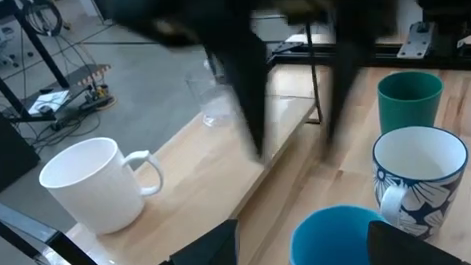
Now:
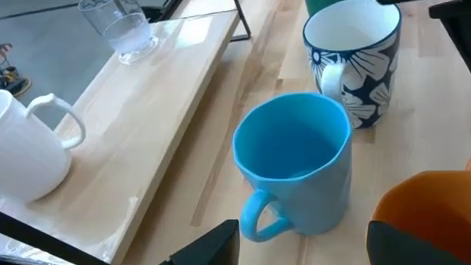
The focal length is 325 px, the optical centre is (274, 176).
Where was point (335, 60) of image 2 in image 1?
[398, 183]
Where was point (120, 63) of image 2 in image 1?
[203, 123]
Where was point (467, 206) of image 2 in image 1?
out of view
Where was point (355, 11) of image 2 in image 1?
[426, 141]
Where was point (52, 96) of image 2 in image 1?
[147, 153]
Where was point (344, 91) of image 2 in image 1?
[401, 209]
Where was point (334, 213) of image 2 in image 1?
out of view
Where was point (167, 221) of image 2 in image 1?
out of view
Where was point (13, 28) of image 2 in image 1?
[116, 53]
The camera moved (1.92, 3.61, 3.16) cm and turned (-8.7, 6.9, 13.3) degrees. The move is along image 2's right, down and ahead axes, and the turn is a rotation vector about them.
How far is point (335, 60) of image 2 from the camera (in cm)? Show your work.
Same point in image 1: (398, 183)
Lens distortion: small
Without the rotation = (398, 183) rotated by (8.7, -6.9, -13.3) degrees = (349, 111)
Disparity in y = 111 − 60 = 51 px
Pixels from centre = 111 − 176 = -65 px
Depth = (focal length × move down − pixels from centre × move ahead) / disparity = (325 × 3.61 − (-65) × 3.16) / 51 = (1173.25 − (-205.4)) / 51 = 1378.65 / 51 = 27.0 cm
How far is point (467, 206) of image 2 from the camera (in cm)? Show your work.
Same point in image 1: out of view, so can't triangulate
Depth by eye ≈ 19.5 cm
